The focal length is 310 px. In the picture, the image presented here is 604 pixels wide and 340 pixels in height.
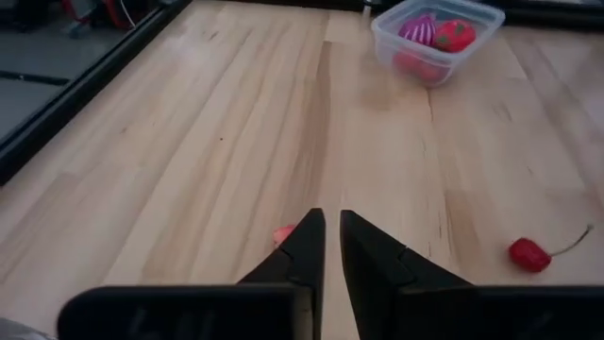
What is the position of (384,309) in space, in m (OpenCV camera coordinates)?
(0.017, 0.029, 0.065)

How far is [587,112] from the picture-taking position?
1.199 ft

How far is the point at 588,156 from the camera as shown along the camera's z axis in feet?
1.037

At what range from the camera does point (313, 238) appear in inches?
3.17

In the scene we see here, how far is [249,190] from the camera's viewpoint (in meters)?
0.269

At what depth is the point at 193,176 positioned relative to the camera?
27.6 cm

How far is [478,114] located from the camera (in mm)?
354

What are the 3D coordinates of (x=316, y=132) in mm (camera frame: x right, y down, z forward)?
(13, -42, 321)

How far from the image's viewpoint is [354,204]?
26.3 centimetres

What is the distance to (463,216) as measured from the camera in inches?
10.22

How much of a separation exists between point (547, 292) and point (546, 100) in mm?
453

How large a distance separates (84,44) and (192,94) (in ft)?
8.095

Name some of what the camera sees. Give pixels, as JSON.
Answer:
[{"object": "pink berry", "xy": [282, 234]}]

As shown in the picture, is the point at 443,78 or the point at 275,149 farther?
the point at 443,78

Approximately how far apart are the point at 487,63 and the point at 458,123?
0.527 ft

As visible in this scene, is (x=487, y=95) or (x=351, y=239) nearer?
(x=351, y=239)

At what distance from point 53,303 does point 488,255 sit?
0.313 m

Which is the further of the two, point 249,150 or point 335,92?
point 335,92
